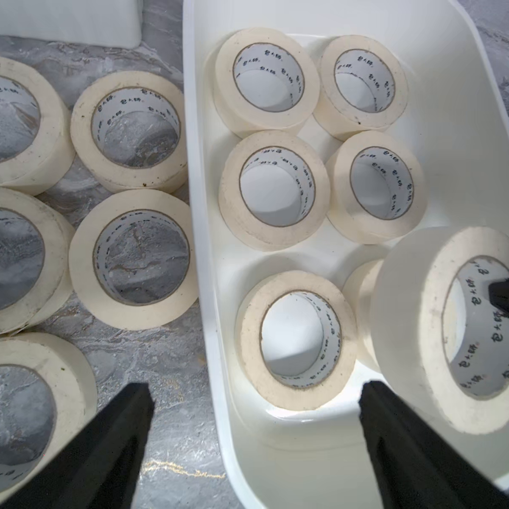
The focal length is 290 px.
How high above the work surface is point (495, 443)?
2.7 inches.

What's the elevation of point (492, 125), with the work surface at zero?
3.0 inches.

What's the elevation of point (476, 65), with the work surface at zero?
3.2 inches.

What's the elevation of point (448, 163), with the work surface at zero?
0.7 inches.

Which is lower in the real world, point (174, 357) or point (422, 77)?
Point (174, 357).

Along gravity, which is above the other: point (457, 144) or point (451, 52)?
Point (451, 52).

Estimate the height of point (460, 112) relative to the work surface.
2.0 inches.

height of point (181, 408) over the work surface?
0.0 inches.

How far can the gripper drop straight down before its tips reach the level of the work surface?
7.6 inches.

